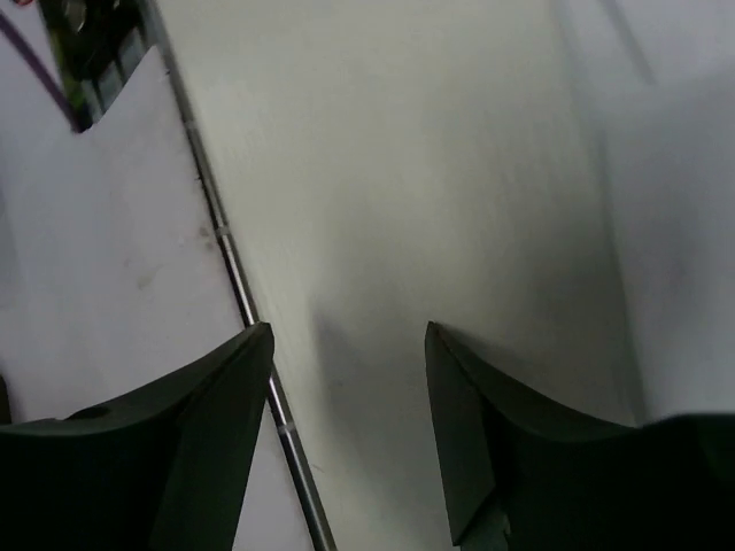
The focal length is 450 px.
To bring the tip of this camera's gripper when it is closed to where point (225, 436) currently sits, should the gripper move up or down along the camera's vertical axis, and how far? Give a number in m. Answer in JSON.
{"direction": "down", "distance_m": 0.018}

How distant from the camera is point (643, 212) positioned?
10.7cm

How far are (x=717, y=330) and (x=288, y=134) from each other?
0.485ft

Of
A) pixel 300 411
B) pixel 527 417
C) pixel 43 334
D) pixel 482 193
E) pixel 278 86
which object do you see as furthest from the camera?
pixel 43 334

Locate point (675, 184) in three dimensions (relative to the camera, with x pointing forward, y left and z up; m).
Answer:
(0.102, -0.071, 0.023)

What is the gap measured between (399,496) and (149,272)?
0.179 metres

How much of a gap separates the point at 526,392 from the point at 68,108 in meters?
0.316

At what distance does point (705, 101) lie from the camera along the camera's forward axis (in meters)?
0.097

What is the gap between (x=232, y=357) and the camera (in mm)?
108

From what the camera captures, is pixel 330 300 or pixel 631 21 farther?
pixel 330 300

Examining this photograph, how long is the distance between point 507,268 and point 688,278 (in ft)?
0.143

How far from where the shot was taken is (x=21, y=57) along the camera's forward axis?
30.6 centimetres

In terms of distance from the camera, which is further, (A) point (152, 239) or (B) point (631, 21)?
(A) point (152, 239)

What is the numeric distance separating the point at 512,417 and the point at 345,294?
0.340 feet

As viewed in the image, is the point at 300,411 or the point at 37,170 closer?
the point at 300,411

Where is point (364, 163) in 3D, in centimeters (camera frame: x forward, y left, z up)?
(15.4, 0.1, 4.1)

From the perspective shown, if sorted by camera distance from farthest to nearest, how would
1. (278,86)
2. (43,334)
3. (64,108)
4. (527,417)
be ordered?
(43,334)
(64,108)
(278,86)
(527,417)

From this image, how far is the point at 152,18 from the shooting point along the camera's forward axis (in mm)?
213

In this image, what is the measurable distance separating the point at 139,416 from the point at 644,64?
0.415 feet

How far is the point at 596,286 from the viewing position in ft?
0.382

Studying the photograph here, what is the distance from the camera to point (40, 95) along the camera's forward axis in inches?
11.83

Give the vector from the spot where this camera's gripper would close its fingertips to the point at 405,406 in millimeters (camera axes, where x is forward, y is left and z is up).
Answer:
(14, -20, -29)

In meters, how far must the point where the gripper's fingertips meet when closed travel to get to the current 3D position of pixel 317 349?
0.040

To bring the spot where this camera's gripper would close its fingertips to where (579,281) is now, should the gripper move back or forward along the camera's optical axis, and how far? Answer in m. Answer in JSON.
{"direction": "back", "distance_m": 0.030}

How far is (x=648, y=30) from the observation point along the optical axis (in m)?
0.100

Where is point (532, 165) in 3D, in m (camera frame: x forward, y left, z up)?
(0.121, -0.044, 0.031)

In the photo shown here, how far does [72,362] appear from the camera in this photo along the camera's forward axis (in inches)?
14.01
